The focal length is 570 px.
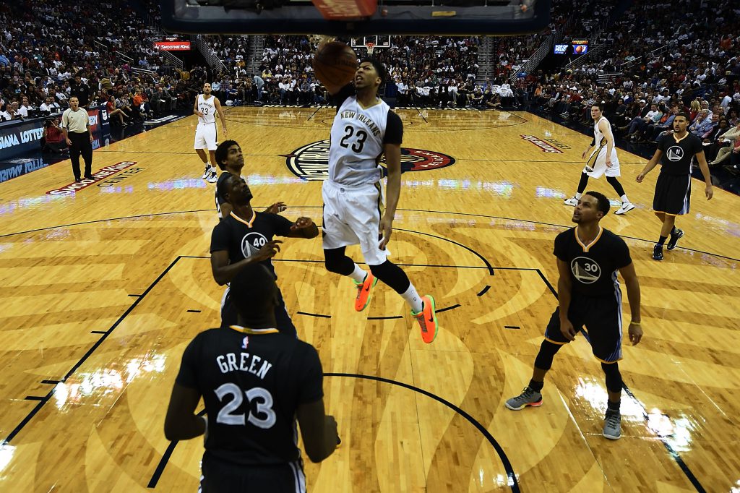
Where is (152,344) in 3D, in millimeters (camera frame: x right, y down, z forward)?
(-1812, 814, 4766)

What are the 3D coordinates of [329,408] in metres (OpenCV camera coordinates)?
(-0.28, 1.12, 3.96)

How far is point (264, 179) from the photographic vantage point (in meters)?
10.8

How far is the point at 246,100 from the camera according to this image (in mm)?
25359

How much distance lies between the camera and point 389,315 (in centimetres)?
543

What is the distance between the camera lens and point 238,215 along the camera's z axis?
11.6ft

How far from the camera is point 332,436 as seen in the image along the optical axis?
2.07 metres

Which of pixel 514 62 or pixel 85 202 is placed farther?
pixel 514 62

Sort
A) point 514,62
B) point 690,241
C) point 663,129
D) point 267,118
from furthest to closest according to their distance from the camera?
1. point 514,62
2. point 267,118
3. point 663,129
4. point 690,241

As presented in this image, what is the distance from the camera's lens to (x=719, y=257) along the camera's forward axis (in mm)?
7129

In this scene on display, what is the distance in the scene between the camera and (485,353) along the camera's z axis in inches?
187

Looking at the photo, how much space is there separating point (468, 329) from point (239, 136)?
39.4 ft

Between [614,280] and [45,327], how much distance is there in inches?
183

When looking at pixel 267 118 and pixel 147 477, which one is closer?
pixel 147 477

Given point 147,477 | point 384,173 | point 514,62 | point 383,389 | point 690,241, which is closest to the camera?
point 147,477

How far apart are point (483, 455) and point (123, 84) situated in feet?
69.5

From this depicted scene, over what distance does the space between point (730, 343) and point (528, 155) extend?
9.30 meters

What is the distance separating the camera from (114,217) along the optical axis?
8.27m

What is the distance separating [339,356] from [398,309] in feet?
3.55

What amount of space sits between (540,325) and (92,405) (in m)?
3.74

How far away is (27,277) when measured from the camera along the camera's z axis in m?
6.12

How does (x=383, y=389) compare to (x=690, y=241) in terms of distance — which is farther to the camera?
(x=690, y=241)

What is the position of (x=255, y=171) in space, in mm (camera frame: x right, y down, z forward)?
(-2289, -1495, 11453)
